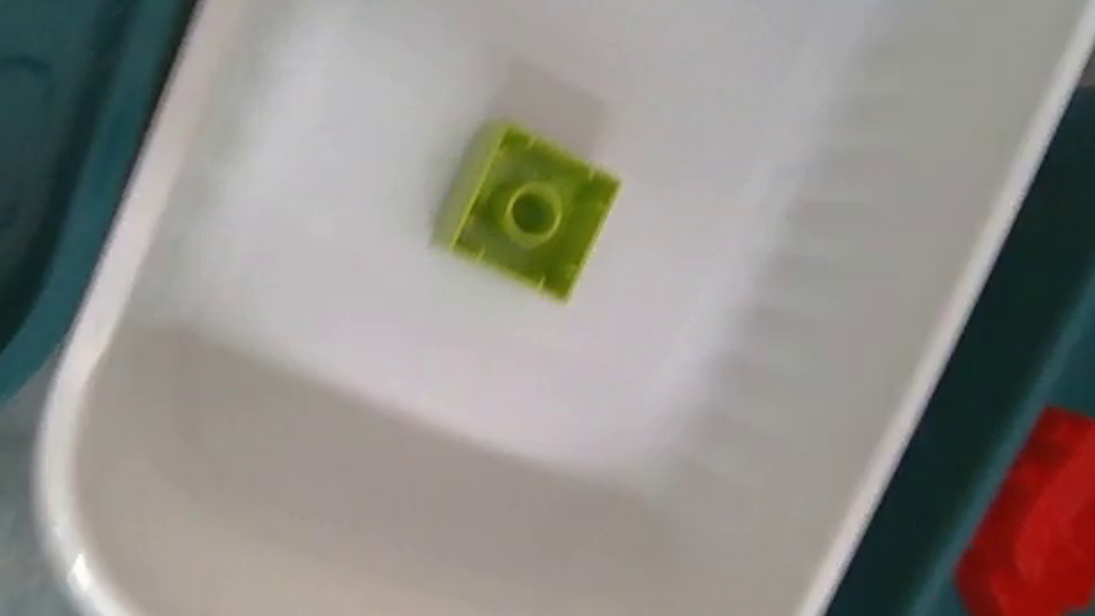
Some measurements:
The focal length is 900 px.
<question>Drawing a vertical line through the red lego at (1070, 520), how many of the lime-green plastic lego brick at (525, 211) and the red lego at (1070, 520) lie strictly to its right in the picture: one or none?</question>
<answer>none</answer>
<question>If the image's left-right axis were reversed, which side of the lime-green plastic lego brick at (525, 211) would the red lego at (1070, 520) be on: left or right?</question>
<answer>left</answer>
